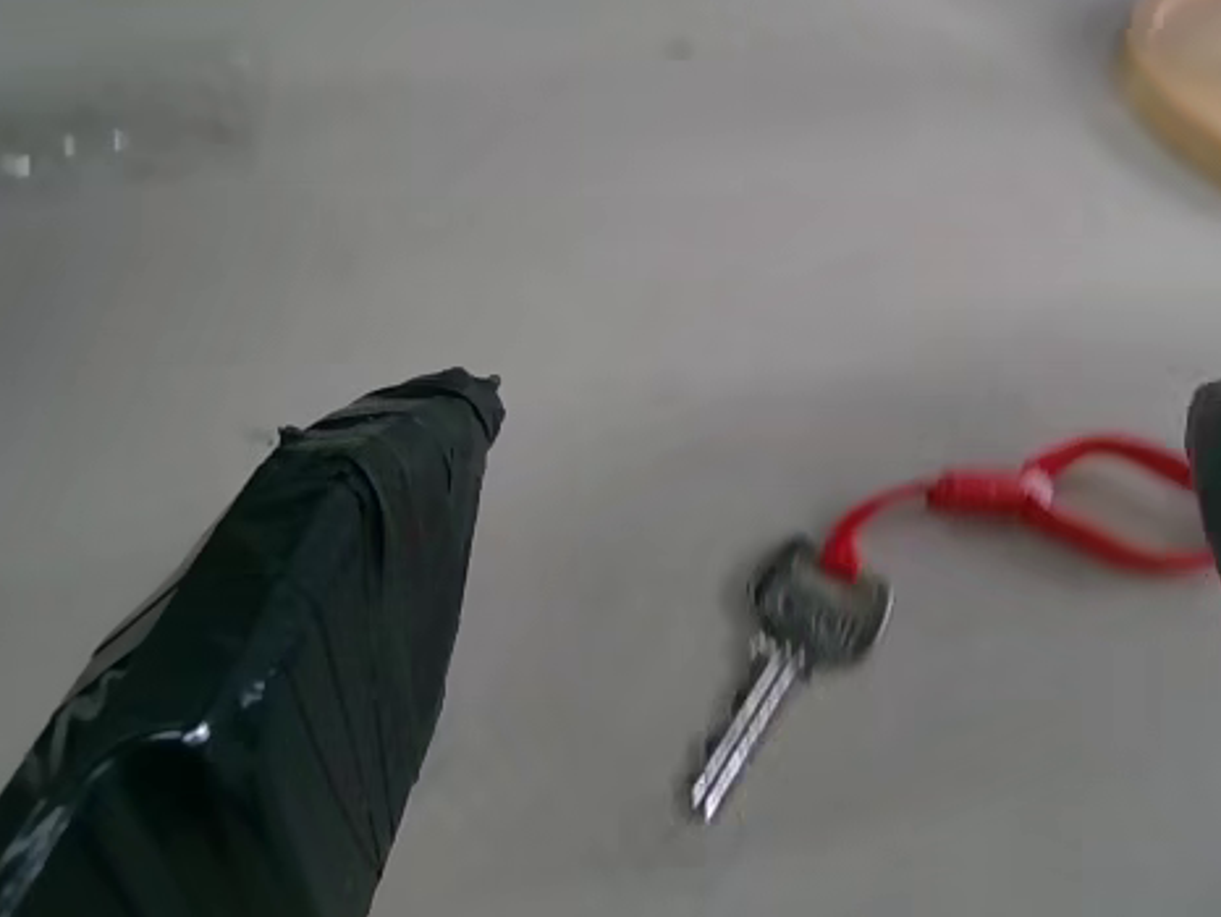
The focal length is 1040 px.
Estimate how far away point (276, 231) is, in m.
0.232
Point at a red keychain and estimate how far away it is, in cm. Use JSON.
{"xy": [983, 493], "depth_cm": 19.5}
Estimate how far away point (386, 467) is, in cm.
7.6
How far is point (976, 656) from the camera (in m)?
0.176
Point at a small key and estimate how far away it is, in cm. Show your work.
Position in the image: (818, 622)
Edges: (703, 818), (832, 578)
Apparent span = √((832 − 703)² + (818 − 578)²) = 272 px
Actual span ≈ 4.5 cm
Depth = focal length × actual span / apparent span = 1040 × 4.5 / 272 = 17.2 cm
